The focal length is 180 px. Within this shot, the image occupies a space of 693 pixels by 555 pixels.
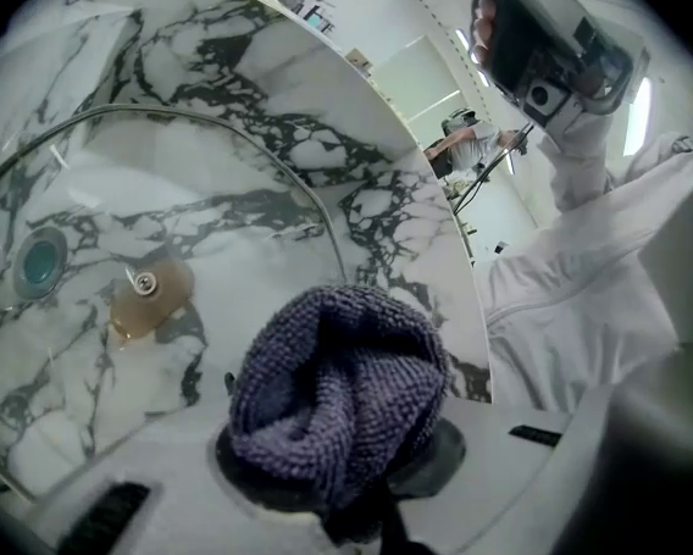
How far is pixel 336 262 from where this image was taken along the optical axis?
0.260m

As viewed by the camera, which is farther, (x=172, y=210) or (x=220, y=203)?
(x=220, y=203)

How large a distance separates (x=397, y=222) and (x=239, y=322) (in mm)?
171

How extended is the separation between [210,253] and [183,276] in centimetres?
3.3

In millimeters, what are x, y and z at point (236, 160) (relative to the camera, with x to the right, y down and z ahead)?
(-133, -147, 185)

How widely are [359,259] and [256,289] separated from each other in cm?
10.8

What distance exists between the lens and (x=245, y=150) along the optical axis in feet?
0.598

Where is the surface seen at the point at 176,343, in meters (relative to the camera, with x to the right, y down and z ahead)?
(-0.130, 0.050, 0.104)

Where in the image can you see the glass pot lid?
(189, 183)

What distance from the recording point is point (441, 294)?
0.122 metres

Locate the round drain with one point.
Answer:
(39, 261)

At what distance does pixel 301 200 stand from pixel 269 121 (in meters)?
0.110

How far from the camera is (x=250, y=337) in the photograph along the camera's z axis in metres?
0.148

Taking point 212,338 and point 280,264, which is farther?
point 280,264

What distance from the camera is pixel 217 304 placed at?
0.137m

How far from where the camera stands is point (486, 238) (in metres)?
2.770

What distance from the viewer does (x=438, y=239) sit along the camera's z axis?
0.444ft

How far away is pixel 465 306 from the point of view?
0.108 meters

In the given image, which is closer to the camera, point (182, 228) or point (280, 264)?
point (182, 228)

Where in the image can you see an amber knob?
[149, 295]
